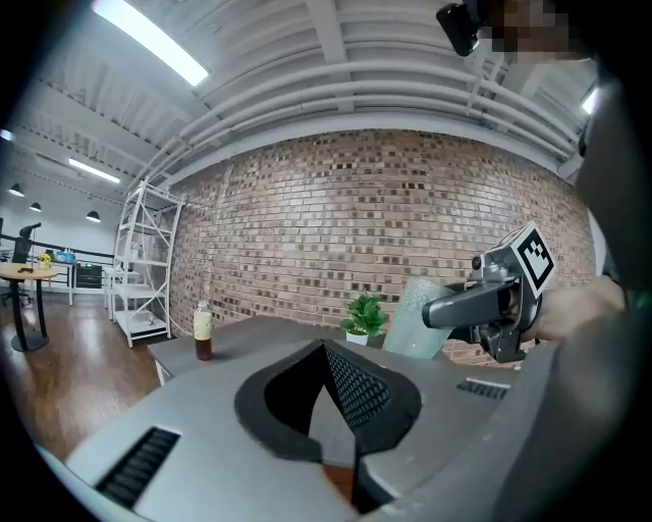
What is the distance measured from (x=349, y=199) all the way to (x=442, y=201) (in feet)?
2.17

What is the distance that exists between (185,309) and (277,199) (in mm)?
1620

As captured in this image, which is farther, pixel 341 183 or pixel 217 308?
pixel 217 308

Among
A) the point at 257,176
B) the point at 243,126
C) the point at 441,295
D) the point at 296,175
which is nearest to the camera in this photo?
the point at 441,295

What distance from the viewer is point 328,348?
3.67 inches

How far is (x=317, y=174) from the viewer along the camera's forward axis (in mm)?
1121

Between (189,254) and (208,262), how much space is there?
1.304 ft

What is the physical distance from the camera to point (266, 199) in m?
1.21

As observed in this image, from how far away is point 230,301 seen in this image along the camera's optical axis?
1.20 metres

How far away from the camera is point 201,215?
4.697ft

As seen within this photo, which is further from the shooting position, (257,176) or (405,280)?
(257,176)

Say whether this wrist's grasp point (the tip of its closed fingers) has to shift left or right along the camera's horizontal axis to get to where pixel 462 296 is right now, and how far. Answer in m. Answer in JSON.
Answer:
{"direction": "right", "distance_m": 0.110}

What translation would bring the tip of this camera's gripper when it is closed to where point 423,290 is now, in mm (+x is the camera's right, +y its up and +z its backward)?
(91, 24, -28)

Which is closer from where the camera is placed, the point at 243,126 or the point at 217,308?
the point at 217,308

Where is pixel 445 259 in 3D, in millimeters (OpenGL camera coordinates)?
(777, 8, -840)

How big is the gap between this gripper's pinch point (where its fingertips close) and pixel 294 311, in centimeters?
100.7

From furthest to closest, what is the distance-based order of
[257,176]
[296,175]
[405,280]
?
[257,176]
[296,175]
[405,280]

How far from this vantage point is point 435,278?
84.6 centimetres

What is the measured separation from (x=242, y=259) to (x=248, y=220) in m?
0.34

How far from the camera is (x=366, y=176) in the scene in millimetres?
1025

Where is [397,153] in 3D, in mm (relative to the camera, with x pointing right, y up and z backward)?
(566, 832, -984)

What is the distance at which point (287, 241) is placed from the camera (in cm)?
111.4

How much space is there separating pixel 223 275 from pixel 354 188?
1319 millimetres

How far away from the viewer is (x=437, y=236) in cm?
86.7

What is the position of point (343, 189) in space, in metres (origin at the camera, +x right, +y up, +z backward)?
(0.139, 0.522, -1.056)

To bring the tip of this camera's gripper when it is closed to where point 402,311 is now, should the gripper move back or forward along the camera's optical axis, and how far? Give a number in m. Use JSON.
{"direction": "forward", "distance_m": 0.040}

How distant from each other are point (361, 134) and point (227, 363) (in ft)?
5.63
